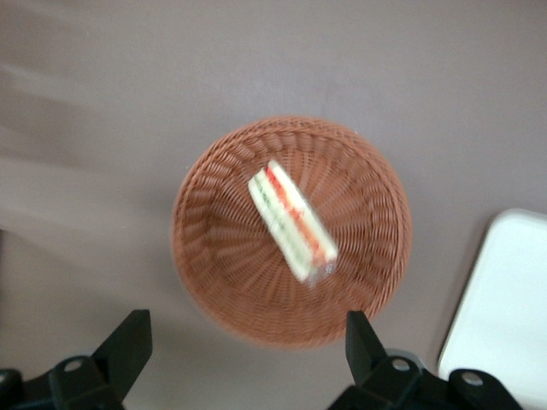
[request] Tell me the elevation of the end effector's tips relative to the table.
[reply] 298 mm.
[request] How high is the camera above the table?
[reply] 450 mm.
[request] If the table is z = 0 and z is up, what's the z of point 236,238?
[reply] 16 mm.
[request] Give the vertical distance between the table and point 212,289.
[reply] 34 mm.
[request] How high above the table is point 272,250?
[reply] 15 mm.
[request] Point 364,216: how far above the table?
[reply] 15 mm.
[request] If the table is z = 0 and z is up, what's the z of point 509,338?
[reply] 0 mm.
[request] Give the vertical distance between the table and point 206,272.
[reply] 31 mm.
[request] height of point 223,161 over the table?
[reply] 40 mm.
